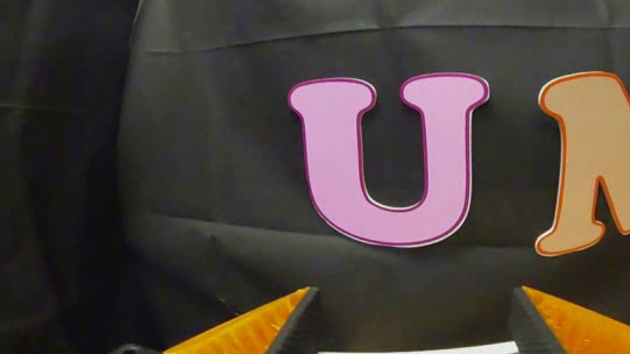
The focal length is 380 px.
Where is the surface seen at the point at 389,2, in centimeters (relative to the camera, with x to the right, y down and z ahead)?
(9.8, -28.8, 47.6)

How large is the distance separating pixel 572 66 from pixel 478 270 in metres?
0.368

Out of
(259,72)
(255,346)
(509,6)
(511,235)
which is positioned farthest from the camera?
(259,72)

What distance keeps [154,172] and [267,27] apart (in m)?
0.393

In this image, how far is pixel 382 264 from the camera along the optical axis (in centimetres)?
57.2

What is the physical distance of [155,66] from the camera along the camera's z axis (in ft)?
2.242

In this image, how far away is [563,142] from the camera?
40.2cm

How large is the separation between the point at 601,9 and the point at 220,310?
2.995 feet

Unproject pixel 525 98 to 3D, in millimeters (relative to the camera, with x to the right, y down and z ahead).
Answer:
(276, -114, 417)

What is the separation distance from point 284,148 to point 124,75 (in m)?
0.435

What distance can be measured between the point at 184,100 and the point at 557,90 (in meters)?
0.632

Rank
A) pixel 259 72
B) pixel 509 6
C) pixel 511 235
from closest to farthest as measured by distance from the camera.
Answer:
pixel 509 6 → pixel 511 235 → pixel 259 72

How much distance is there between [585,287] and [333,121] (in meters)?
0.490

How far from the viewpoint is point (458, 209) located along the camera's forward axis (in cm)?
49.3

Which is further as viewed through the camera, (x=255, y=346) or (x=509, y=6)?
(x=509, y=6)

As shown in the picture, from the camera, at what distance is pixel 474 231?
0.493 meters

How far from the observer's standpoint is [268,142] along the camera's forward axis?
0.610 meters

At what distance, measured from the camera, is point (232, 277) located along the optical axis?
27.13 inches

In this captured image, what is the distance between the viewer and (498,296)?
50.0cm

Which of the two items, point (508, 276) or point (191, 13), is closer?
point (508, 276)

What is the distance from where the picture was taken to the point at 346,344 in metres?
0.656

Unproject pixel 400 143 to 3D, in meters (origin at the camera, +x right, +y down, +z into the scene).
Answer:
(0.121, -0.053, 0.513)

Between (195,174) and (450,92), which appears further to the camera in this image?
(195,174)
